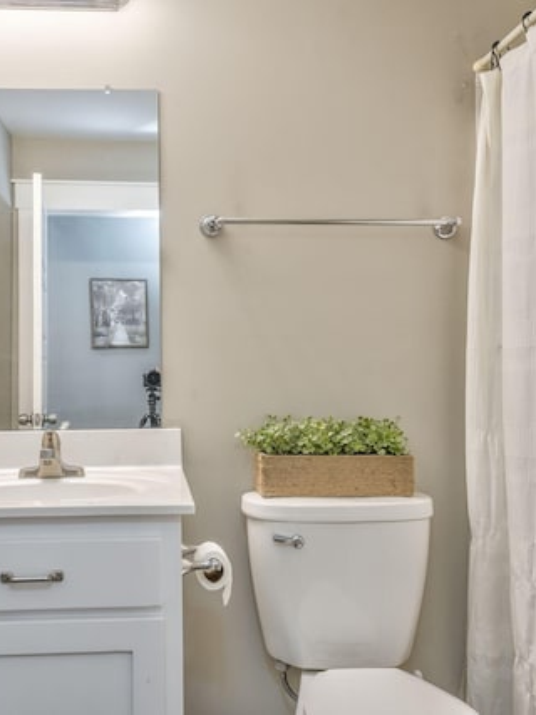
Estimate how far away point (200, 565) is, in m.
1.411
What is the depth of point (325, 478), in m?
1.662
